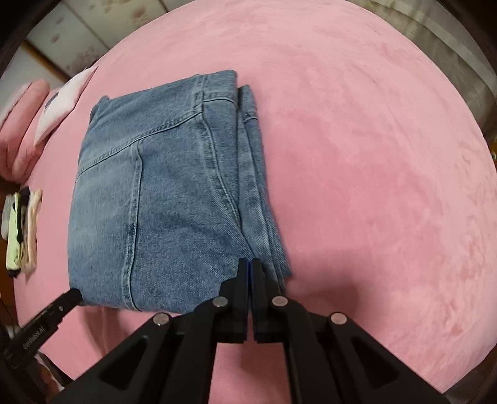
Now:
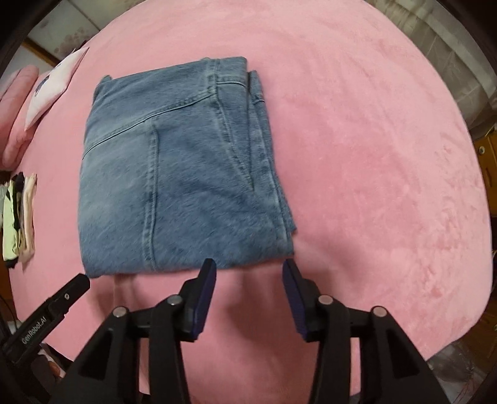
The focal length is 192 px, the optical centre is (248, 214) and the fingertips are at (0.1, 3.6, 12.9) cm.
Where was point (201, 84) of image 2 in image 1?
[188, 102]
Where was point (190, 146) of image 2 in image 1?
[172, 174]
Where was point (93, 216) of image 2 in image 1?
[79, 243]
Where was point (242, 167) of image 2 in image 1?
[227, 199]
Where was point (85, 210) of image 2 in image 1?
[73, 236]
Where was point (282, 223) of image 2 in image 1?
[272, 268]
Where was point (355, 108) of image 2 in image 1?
[362, 120]
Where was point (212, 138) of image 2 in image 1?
[193, 165]
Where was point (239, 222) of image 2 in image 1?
[221, 267]
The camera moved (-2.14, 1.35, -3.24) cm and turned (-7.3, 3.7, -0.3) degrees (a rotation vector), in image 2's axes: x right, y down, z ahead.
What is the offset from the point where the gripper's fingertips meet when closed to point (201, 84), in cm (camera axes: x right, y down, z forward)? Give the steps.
Same point in image 1: (188, 102)
Lens distortion: large, but it has little effect on this depth
With the camera's turn undone = (188, 102) rotated by (7.3, -3.7, 0.3) degrees = (169, 63)
Disparity in x = 169 - 201 = -32 px
Pixels from centre = 169 - 248 = -79 px
Depth = (focal length · move right - pixels from centre · move ahead) / disparity = (192 · (-2.14) - (-79) · (-3.24)) / (-32) = (-410.88 - 255.96) / (-32) = -666.84 / (-32) = 20.8 cm
Right of the camera ≈ -6.2 cm
Down from the camera ≈ -17.5 cm
From the fingertips = (right, down, depth) - fingertips = (-6.2, -17.5, 20.8) - (0.1, 3.6, 12.9) = (-6.3, -21.1, 7.9) cm
Would closing now pinch that exact spot? no
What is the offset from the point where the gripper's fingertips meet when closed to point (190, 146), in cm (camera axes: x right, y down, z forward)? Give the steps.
Same point in image 1: (172, 174)
Lens distortion: small
With the camera's turn undone = (172, 174) rotated by (7.3, -3.7, 0.3) degrees = (154, 146)
Disparity in x = 154 - 190 = -36 px
Pixels from centre = 154 - 248 = -94 px
Depth = (focal length · move right - pixels from centre · move ahead) / disparity = (192 · (-2.14) - (-94) · (-3.24)) / (-36) = (-410.88 - 304.56) / (-36) = -715.44 / (-36) = 19.9 cm
Right of the camera ≈ -6.5 cm
Down from the camera ≈ -7.6 cm
From the fingertips = (right, down, depth) - fingertips = (-6.5, -7.6, 19.9) - (0.1, 3.6, 12.9) = (-6.6, -11.2, 7.0) cm
Would closing now pinch that exact spot? no
